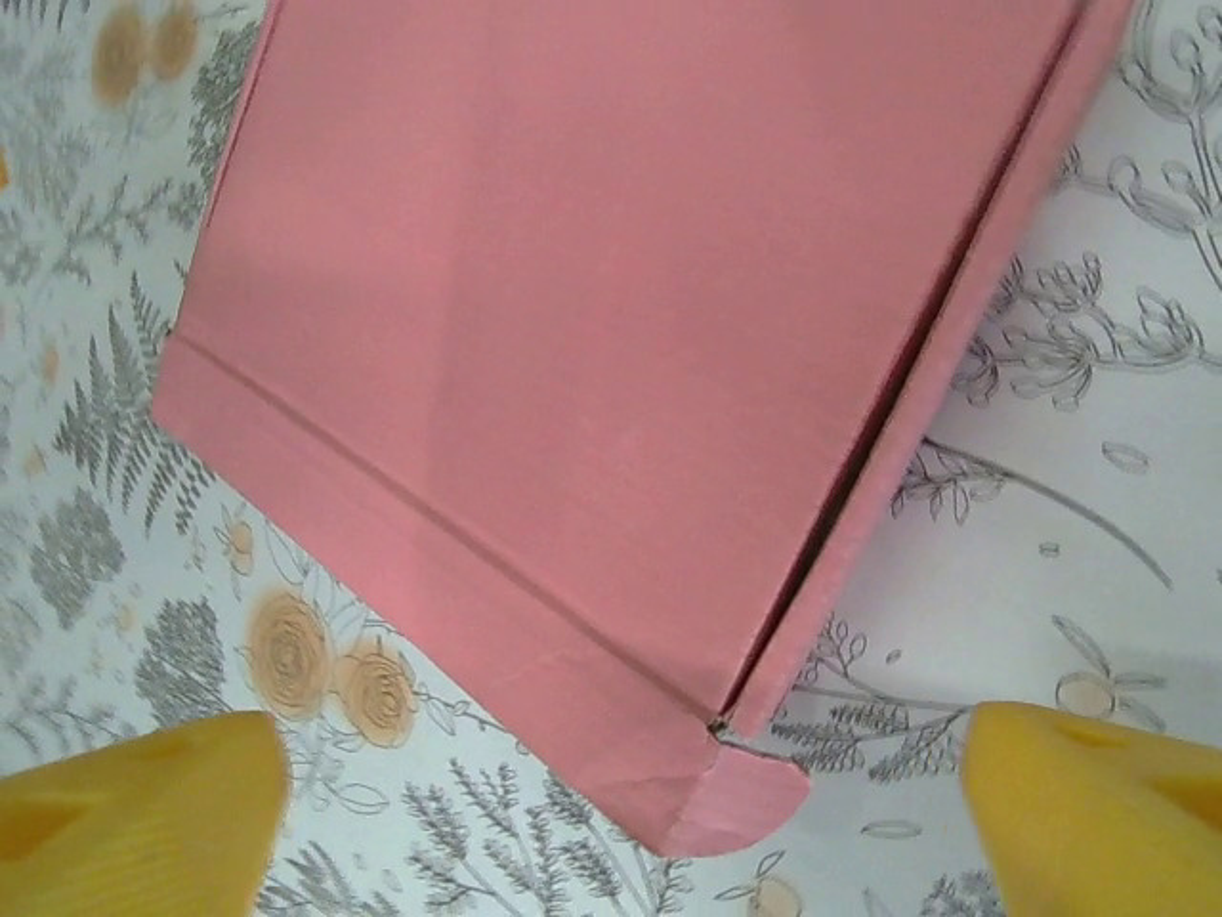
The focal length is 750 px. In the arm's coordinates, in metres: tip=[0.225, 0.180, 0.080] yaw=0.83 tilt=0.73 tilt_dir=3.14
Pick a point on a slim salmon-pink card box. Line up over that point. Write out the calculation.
Slim salmon-pink card box: at (583, 304)
Spot straight below the gripper: (744, 680)
Error right in the picture ≈ -0.030 m
Error up in the picture ≈ 0.070 m
Picture right, in the arm's axes = (cos(yaw), sin(yaw)) = (cos(0.83), sin(0.83)) = (0.675, 0.738)
Picture up, in the arm's axes = (-sin(yaw), cos(yaw)) = (-0.738, 0.675)
Move = error right * picture right + error up * picture up = -0.030 * (0.675, 0.738) + 0.070 * (-0.738, 0.675) = (-0.072, 0.025) m
New position = tip + move = (0.225, 0.180) + (-0.072, 0.025) = (0.153, 0.205) m
Length of the move = sqrt((-0.072)^2 + 0.025^2) = 0.076 m
Already lined up (within 0.02 m)? 0.076 >= 0.02, so no
